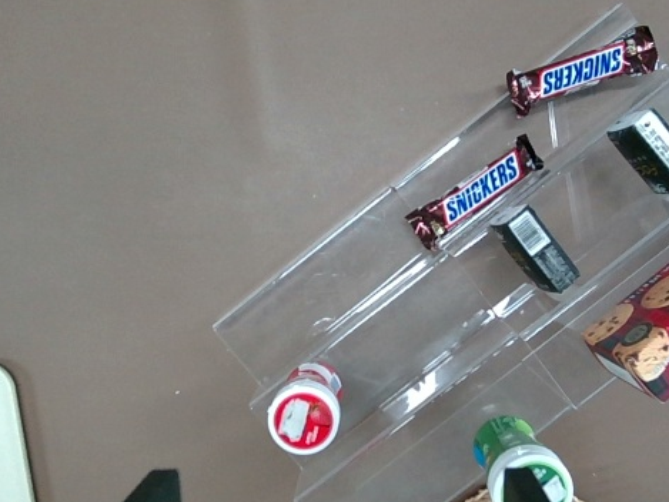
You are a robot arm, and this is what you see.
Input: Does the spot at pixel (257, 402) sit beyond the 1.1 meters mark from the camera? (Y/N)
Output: N
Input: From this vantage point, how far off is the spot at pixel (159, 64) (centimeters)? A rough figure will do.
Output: Roughly 59 centimeters.
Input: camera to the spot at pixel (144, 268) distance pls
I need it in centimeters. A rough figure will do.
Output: Its depth is about 60 centimeters.
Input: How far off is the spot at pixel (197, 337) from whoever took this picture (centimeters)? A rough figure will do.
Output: Approximately 60 centimeters.
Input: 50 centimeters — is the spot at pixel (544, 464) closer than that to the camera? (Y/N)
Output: Y
